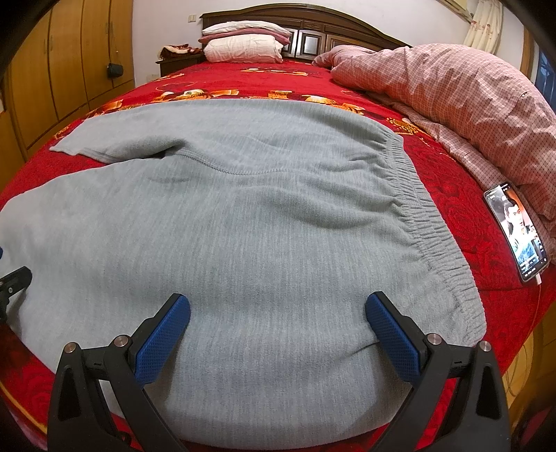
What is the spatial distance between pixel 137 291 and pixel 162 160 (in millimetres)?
111

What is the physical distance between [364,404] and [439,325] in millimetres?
65

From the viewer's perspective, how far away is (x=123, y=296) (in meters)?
0.096

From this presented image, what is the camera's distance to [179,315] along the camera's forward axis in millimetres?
89

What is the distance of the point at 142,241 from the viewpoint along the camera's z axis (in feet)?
0.382

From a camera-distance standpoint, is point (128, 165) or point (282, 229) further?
point (128, 165)

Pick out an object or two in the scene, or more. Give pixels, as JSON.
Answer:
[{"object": "rumpled pink checked quilt", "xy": [468, 97]}, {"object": "lit smartphone", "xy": [517, 229]}]

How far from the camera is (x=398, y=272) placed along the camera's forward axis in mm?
117

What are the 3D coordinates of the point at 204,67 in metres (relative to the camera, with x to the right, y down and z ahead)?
(-0.415, -0.931, 0.883)

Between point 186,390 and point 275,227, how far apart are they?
0.342 feet

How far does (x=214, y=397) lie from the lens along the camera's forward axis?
0.073 metres

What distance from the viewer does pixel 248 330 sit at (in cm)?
9.5

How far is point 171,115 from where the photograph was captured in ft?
0.816

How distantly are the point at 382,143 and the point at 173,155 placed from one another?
229 mm

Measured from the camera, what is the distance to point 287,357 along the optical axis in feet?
0.286

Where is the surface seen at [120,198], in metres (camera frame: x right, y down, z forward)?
(-0.127, -0.029, 0.136)

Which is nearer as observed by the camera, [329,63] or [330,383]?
[330,383]

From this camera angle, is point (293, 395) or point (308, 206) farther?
point (308, 206)
